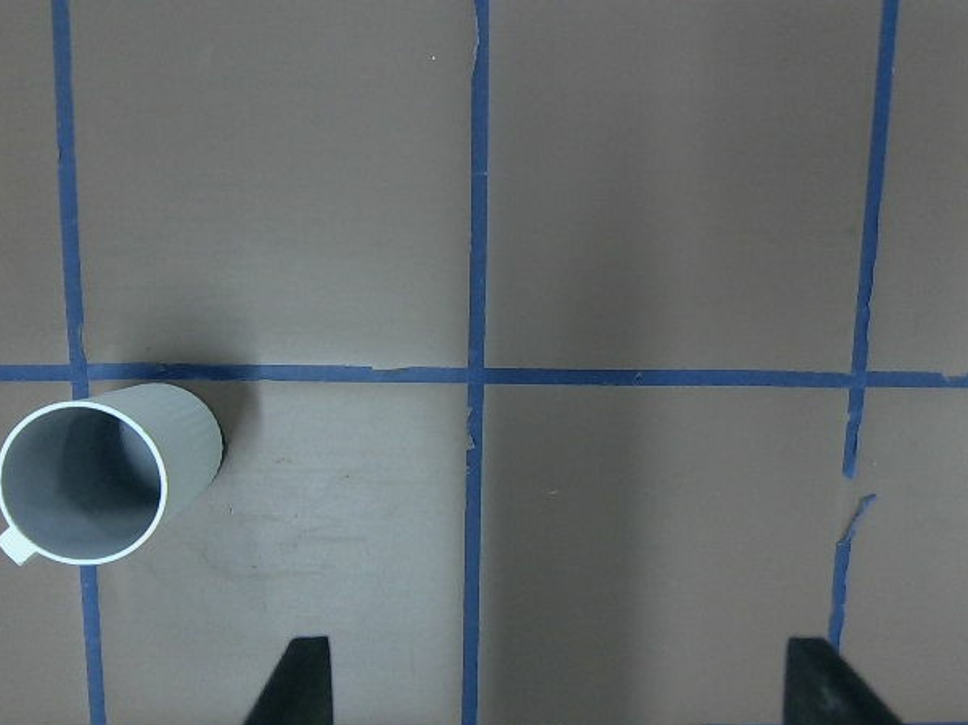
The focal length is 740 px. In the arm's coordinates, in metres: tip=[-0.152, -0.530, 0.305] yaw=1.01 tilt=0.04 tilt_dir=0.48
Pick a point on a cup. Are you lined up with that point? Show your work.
Cup: pixel (102, 466)
Going straight down, the gripper lands at: (500, 420)
Offset right in the image ≈ -0.242 m
Offset up in the image ≈ -0.024 m
Image right, in the arm's axes = (cos(yaw), sin(yaw)) = (cos(1.01), sin(1.01)) = (0.532, 0.847)
Image up, in the arm's axes = (-sin(yaw), cos(yaw)) = (-0.847, 0.532)
Move = offset right × image right + offset up × image up = -0.242 × (0.532, 0.847) + (-0.024) × (-0.847, 0.532) = (-0.108, -0.218) m
Target = tip + move = (-0.152, -0.530) + (-0.108, -0.218) = (-0.260, -0.748) m
Distance to move = √((-0.108)² + (-0.218)²) = 0.243 m
Lined up (within 0.02 m)? 0.243 ≥ 0.02, so no
